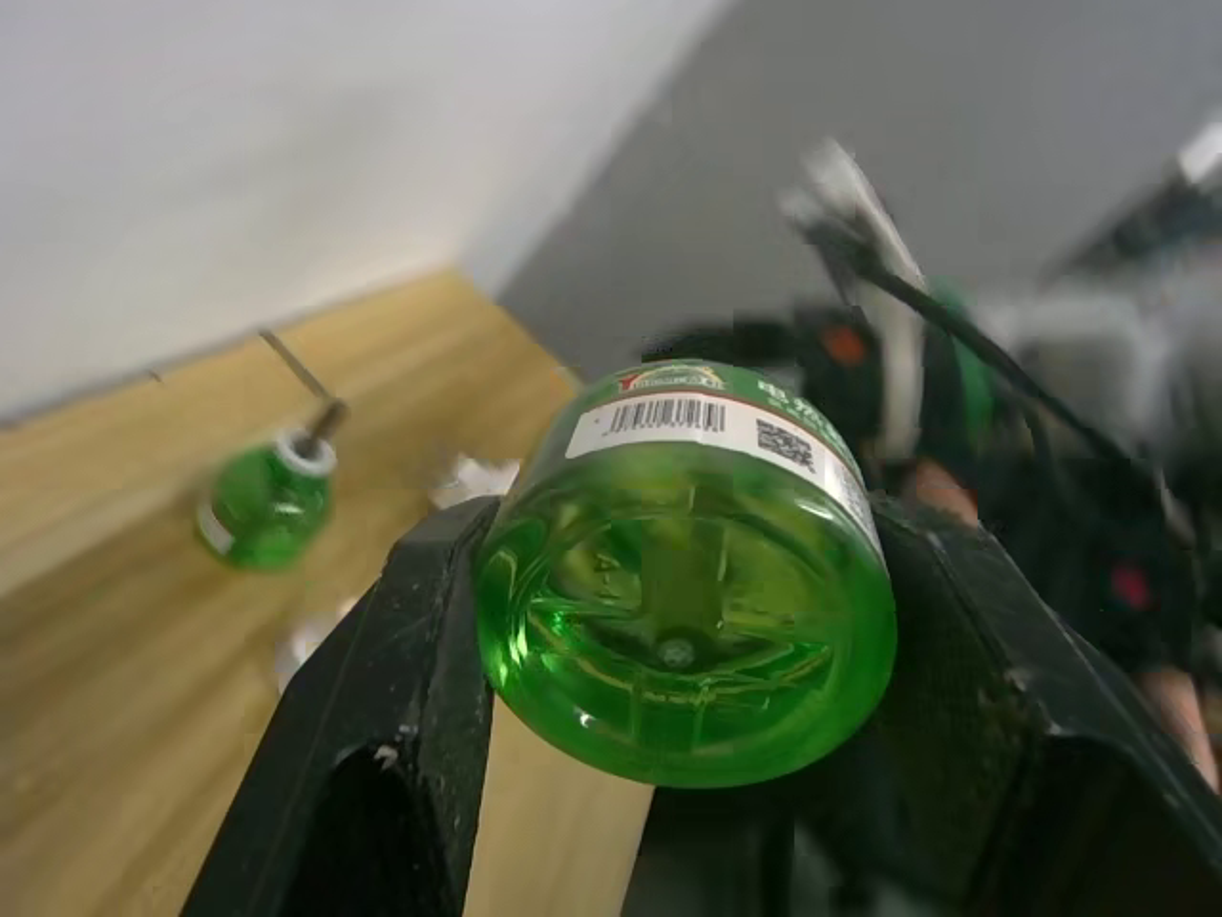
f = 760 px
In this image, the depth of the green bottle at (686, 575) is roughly 0.08 meters.
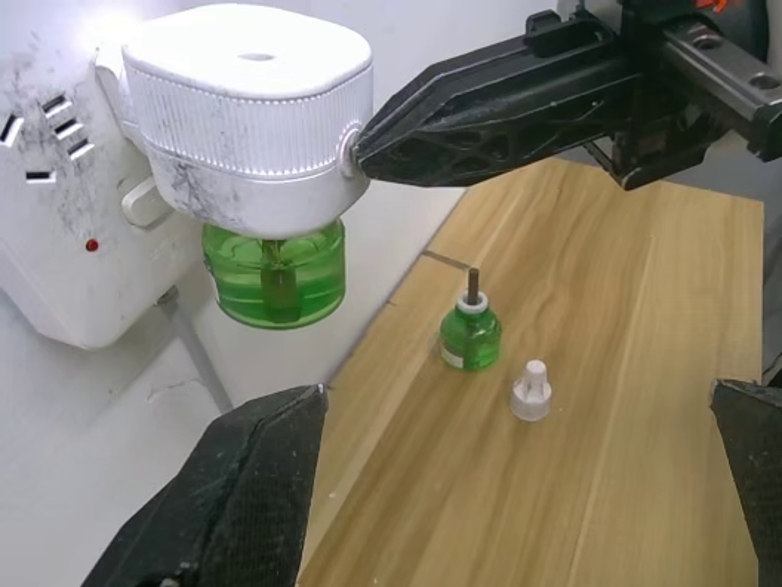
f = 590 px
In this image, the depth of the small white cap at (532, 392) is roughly 0.38 meters.
